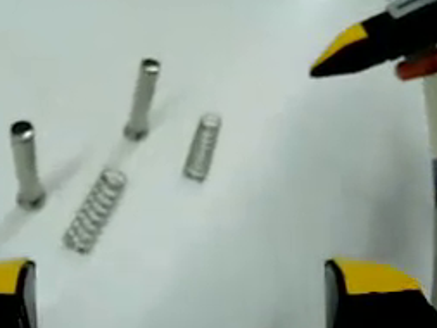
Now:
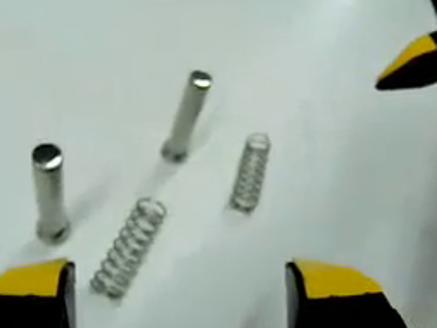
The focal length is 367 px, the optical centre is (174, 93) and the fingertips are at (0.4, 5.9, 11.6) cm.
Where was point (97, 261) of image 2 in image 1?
[68, 221]
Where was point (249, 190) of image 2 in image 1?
[201, 162]
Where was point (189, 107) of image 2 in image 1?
[143, 91]
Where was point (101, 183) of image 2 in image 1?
[74, 158]
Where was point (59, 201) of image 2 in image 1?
[34, 172]
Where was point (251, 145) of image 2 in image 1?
[204, 124]
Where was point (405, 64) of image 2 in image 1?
[337, 52]
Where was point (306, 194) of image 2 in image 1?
[258, 168]
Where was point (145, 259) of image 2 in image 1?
[109, 220]
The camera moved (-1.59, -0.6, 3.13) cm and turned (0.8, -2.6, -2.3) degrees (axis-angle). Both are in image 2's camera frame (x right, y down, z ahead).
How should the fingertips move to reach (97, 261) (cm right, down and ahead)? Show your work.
Match in image 1: (68, 221)
Lens distortion: too large to triangulate
Depth ≈ 15.2 cm
Right of the camera ≈ -3.5 cm
Down from the camera ≈ 7.7 cm
From the fingertips = (right, down, depth) - fingertips = (-3.5, 7.7, 15.2) - (0.4, 5.9, 11.6) = (-3.9, 1.8, 3.6) cm
Between the fingers? no
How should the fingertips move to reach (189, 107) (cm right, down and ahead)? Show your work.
Match in image 1: (143, 91)
Lens distortion: small
Corrected for the turn = (143, 91) rotated by (-0.8, 2.6, 2.3) degrees = (160, 95)
Shift in x = 160 - 189 = -29 px
Pixels from centre = 160 - 174 = -14 px
Depth = (focal length × move right - pixels from centre × move ahead) / shift = (367 × (-1.59) - (-14) × 3.13) / (-29) = (-583.53 - (-43.82)) / (-29) = -539.71 / (-29) = 18.6 cm
Right of the camera = (x - centre x) × depth / focal length = (189 - 174) × 18.6 / 367 = 0.8 cm
Down from the camera = (y - centre y) × depth / focal length = (107 - 93) × 18.6 / 367 = 0.7 cm
From the fingertips = (right, down, depth) - fingertips = (0.8, 0.7, 18.6) - (0.4, 5.9, 11.6) = (0.4, -5.2, 7.0) cm
Between the fingers? no
